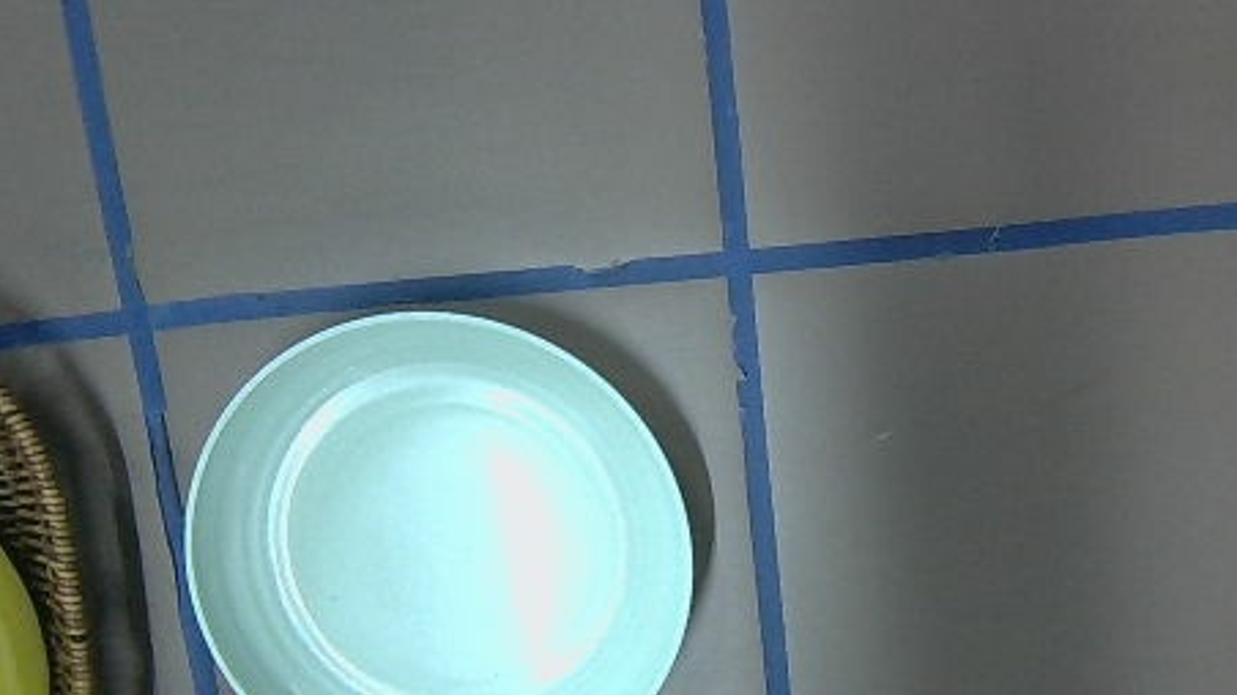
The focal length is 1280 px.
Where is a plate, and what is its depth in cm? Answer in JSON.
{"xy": [439, 515], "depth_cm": 51.0}
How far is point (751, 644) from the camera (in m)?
0.525
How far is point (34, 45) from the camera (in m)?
0.483
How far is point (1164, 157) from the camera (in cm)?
48.5
